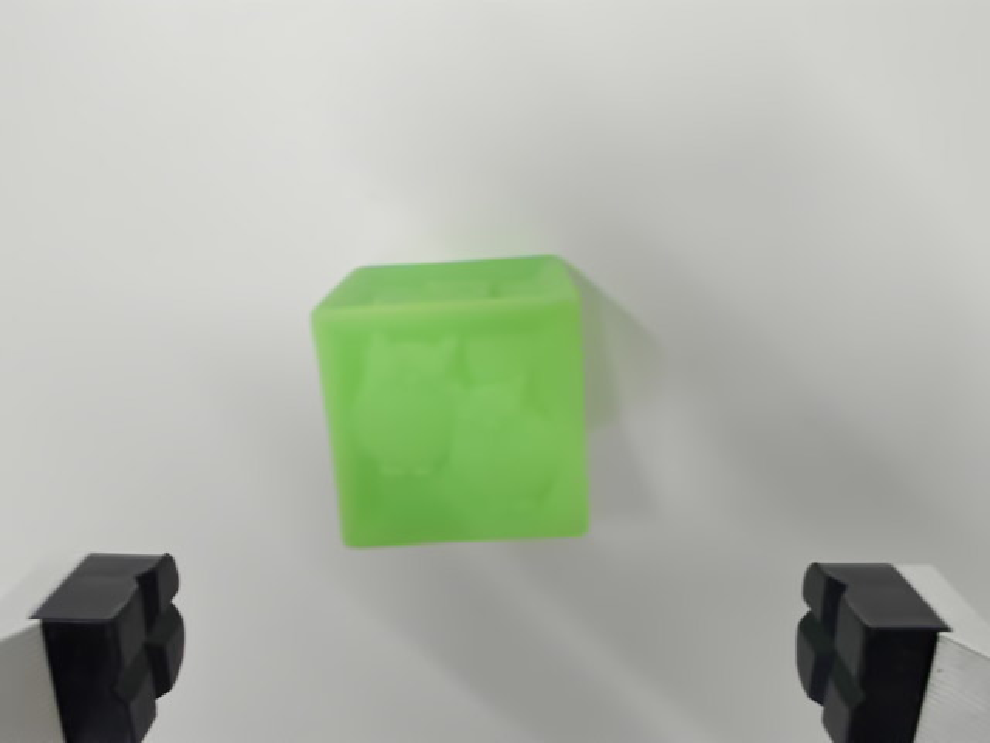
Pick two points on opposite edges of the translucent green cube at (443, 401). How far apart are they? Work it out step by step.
Physical span ≈ 5.3 cm
Edges: (327, 408), (581, 394)
Span in pixels = √((581 - 327)² + (408 - 394)²) = 254 px
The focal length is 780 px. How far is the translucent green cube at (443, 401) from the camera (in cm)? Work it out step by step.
Depth = focal length · physical span / span in pixels = 780 · 5.3 / 254 = 16.3 cm
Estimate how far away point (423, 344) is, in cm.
16.0
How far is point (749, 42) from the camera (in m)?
0.192
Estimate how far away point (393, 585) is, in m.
0.233
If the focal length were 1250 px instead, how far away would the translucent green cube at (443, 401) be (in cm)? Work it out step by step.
Depth = focal length · physical span / span in pixels = 1250 · 5.3 / 254 = 26.1 cm
